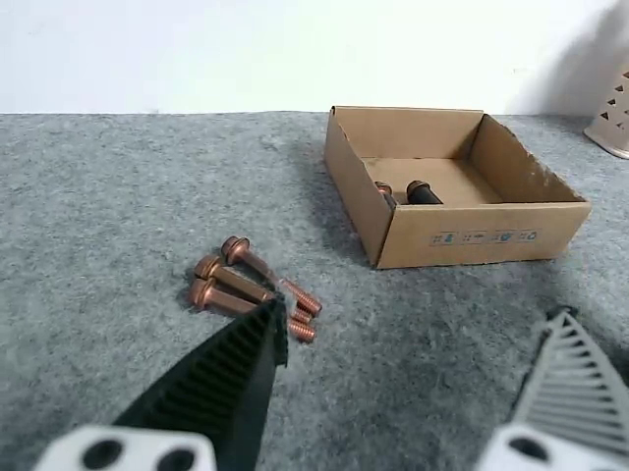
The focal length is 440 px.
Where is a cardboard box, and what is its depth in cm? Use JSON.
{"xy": [507, 208], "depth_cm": 29.0}
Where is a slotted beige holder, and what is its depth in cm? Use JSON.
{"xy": [607, 130], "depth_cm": 54.1}
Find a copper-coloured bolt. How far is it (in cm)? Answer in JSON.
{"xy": [234, 249], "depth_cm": 28.3}
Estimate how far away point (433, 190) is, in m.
0.395
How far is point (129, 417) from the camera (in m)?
0.081
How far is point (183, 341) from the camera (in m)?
0.238
